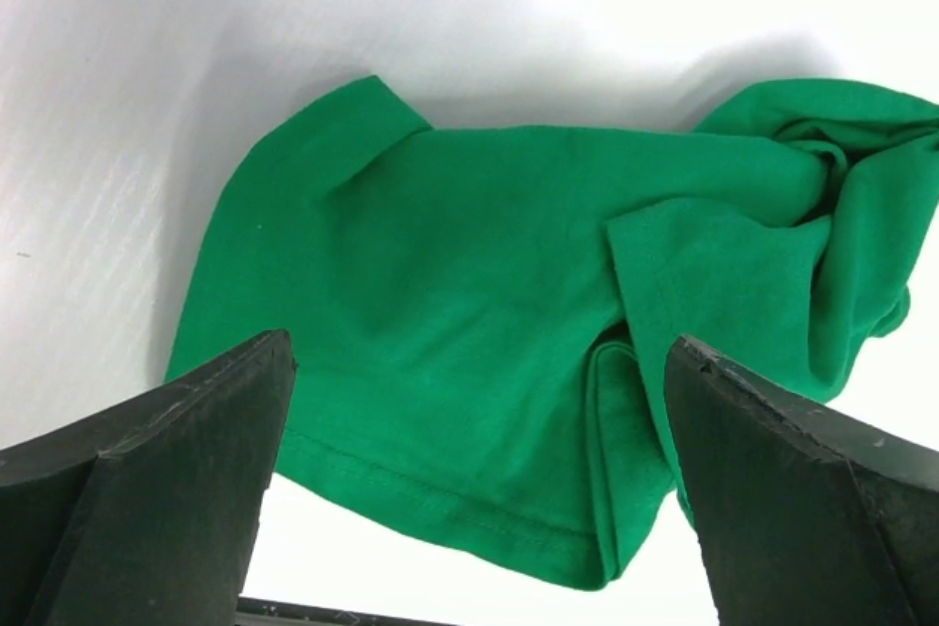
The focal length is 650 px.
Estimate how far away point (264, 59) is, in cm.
19.7
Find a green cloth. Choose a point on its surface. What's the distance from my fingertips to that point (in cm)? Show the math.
Where the fingertips would meet: at (472, 353), depth ≈ 14.9 cm
Green cloth: at (485, 268), depth ≈ 19.7 cm
Ahead = object depth - fingertip depth = 19.7 - 14.9 = 4.8 cm
Right of the fingertips ≈ 0.4 cm
Down from the fingertips ≈ -2.0 cm
Distance = sqrt(ahead^2 + right^2 + down^2) = sqrt(4.8^2 + 0.4^2 + (-2.0)^2) = 5.2 cm
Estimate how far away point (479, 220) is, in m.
0.199
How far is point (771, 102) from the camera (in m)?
0.248
